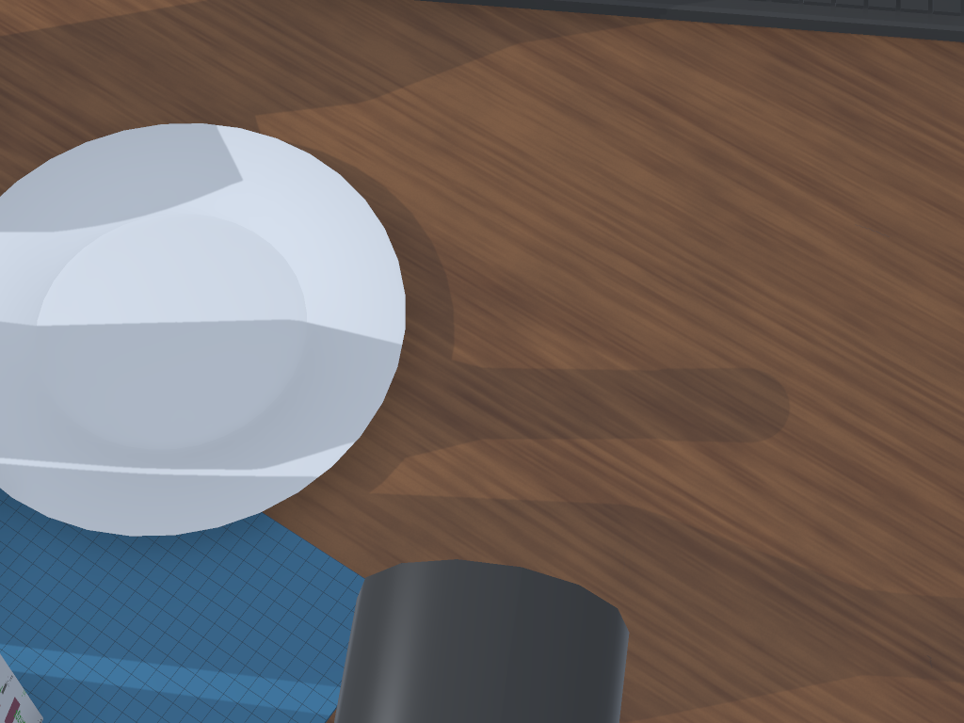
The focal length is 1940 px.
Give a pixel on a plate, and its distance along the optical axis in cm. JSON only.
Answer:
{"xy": [187, 328], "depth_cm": 106.1}

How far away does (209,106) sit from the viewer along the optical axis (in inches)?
44.88

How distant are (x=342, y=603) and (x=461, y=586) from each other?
1.379 feet

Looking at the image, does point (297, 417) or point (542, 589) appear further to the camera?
point (297, 417)

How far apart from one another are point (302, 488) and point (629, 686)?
0.641ft

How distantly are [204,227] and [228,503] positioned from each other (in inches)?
6.96

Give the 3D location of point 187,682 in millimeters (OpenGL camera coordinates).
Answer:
(-147, -160, -968)

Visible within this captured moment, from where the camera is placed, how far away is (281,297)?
3.509 feet

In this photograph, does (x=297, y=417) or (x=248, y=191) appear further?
(x=248, y=191)

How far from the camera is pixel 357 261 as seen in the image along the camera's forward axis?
1.070m

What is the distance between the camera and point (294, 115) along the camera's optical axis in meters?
1.136

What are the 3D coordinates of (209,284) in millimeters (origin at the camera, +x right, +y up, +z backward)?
(-151, 42, -1074)

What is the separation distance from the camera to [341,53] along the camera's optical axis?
1157mm

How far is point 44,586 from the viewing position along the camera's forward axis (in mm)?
994

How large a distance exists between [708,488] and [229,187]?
1.049 ft

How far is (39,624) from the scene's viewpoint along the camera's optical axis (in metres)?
0.984

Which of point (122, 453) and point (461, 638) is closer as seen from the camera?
point (461, 638)

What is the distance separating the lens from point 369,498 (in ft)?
3.337
